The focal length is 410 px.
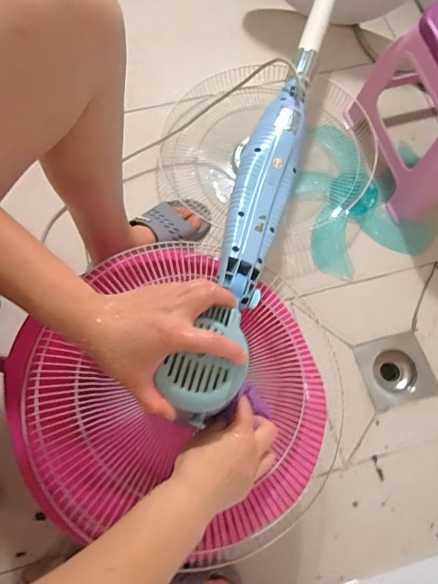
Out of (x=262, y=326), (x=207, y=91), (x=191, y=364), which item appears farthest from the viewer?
(x=207, y=91)

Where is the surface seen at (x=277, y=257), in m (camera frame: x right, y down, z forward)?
(0.116, -0.068, 0.812)

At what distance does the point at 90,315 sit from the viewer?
1.189 feet

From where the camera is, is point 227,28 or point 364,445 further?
point 227,28

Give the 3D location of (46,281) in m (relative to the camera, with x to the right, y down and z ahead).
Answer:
(-0.150, -0.009, 0.357)

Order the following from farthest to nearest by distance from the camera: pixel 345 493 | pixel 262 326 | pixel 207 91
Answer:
pixel 207 91 > pixel 345 493 > pixel 262 326

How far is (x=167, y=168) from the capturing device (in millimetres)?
862

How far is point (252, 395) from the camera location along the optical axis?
49.6 centimetres

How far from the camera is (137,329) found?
364mm

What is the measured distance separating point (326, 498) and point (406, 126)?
0.78 m

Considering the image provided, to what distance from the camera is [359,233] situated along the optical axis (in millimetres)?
813

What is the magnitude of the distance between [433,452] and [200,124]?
795 mm

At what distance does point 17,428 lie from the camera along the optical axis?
525 mm

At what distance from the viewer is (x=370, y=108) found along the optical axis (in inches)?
33.31

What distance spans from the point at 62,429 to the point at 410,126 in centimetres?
90.7

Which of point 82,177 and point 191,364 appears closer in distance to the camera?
point 191,364

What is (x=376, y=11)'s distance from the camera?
975 millimetres

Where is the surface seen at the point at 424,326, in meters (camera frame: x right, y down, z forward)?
(0.389, 0.065, 0.777)

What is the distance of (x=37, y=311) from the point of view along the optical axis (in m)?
0.35

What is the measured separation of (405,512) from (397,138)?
0.75 metres

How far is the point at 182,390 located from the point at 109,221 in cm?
31.8

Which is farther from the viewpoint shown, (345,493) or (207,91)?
(207,91)

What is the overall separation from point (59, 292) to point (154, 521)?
20.2cm
